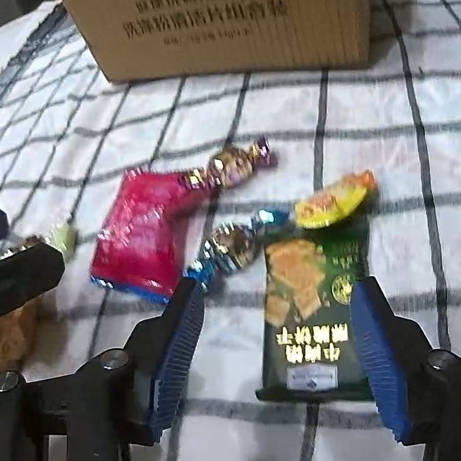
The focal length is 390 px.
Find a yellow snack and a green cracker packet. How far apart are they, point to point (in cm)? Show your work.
Yellow snack: pixel (333, 204), depth ≈ 18.2 cm
Green cracker packet: pixel (311, 302), depth ≈ 16.2 cm
Gap in the image plane ≈ 4.4 cm
Depth gap = 18.2 - 16.2 = 2.0 cm
Total distance = sqrt(gap in the image plane^2 + depth gap^2) = sqrt(4.4^2 + 2.0^2) = 4.8 cm
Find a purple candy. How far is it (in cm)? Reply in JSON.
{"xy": [233, 163], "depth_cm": 21.6}
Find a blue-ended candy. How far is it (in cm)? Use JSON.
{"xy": [233, 245], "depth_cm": 18.7}
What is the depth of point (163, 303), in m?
0.189
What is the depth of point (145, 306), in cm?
19.0
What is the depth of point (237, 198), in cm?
22.0
